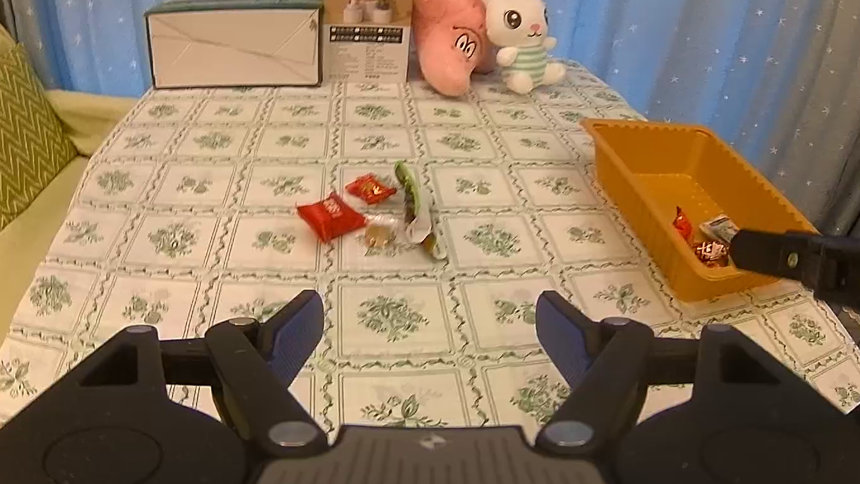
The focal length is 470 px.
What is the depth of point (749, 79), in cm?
94.8
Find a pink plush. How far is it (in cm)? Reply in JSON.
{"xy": [448, 14], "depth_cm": 69.3}
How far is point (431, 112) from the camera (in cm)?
63.7
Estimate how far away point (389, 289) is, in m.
0.373
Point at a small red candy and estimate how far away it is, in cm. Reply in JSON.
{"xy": [329, 216], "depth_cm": 40.2}
